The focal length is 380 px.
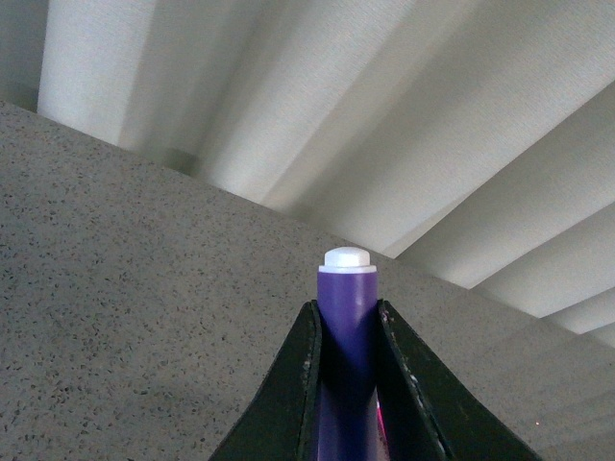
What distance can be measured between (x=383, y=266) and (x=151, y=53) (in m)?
0.308

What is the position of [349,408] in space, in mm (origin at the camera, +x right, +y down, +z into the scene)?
(9, 39, 86)

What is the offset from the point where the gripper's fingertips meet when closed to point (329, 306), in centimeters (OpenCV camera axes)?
(-0.4, -0.5, -1.2)

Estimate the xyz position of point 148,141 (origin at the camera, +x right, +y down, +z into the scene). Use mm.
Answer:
(-140, -83, 336)

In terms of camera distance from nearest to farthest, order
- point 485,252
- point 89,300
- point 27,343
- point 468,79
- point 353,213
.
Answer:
point 27,343
point 89,300
point 468,79
point 353,213
point 485,252

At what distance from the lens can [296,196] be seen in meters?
0.390

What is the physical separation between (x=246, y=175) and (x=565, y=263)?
42.8 centimetres

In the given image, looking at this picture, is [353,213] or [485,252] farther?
[485,252]

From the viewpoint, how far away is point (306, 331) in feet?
0.275

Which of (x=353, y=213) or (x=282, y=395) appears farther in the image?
(x=353, y=213)

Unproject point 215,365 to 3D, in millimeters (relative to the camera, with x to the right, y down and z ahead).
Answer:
(-61, 86, 254)

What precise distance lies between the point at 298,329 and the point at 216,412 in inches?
7.18

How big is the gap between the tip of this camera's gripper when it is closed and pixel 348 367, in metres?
0.017

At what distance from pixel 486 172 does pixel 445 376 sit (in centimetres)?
32.4

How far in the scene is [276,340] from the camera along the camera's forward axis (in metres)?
0.292

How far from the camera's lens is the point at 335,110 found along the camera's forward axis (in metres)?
0.296

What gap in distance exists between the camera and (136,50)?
256mm

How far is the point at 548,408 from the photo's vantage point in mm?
445

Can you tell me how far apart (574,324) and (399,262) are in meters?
0.365

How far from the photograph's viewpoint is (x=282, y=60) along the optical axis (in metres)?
0.287

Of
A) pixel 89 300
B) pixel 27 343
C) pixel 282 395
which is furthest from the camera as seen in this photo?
pixel 89 300

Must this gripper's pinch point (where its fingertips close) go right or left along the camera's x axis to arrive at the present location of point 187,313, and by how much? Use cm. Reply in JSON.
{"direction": "left", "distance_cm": 9.1}

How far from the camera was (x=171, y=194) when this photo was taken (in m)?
0.323

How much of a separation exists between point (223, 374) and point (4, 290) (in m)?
0.135

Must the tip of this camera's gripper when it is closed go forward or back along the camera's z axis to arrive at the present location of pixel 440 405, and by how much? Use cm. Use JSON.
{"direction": "back", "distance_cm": 3.7}

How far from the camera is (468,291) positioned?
51.3 centimetres
